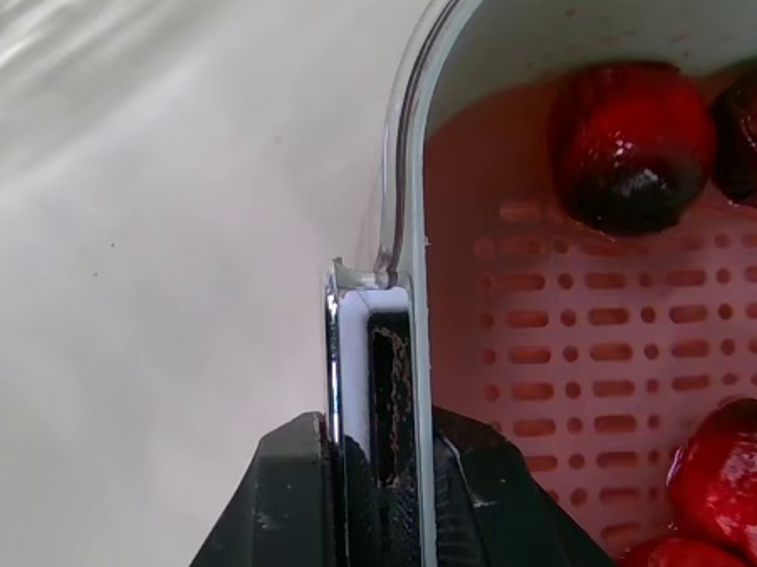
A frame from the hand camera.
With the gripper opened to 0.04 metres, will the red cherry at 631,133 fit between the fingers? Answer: Yes
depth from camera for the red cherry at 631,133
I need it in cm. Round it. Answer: 11 centimetres
